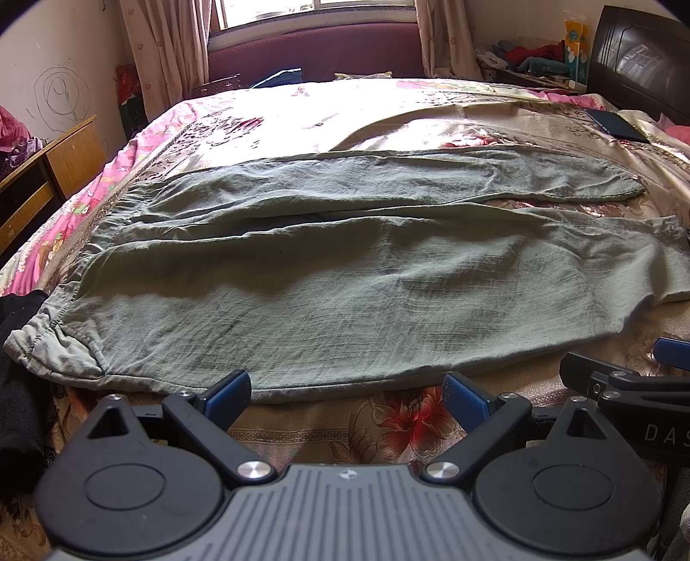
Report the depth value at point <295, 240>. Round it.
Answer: 26 cm.
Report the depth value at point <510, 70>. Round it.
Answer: 130 cm.
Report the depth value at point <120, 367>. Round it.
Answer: 18 cm.
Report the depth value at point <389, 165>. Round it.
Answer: 39 cm.
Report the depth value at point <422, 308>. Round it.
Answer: 22 cm.
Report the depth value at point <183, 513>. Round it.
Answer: 4 cm.
